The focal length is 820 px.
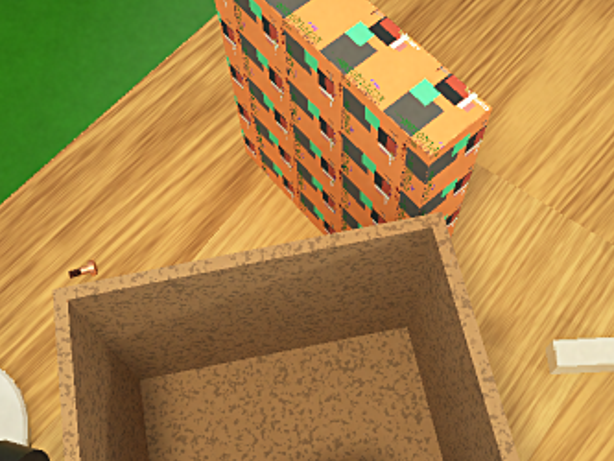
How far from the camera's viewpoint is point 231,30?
2.027ft

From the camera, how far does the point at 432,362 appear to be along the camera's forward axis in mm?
644

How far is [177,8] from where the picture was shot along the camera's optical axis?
2.03m

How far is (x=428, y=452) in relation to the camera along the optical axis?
2.275 ft

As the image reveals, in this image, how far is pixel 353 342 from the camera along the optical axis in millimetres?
733

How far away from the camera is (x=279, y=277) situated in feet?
1.86

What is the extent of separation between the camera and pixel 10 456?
0.51m

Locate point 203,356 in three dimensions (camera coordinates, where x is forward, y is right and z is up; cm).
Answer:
(69.9, -8.8, -10.7)

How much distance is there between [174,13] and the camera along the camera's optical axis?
6.640ft

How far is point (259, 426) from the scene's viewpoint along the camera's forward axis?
0.71m
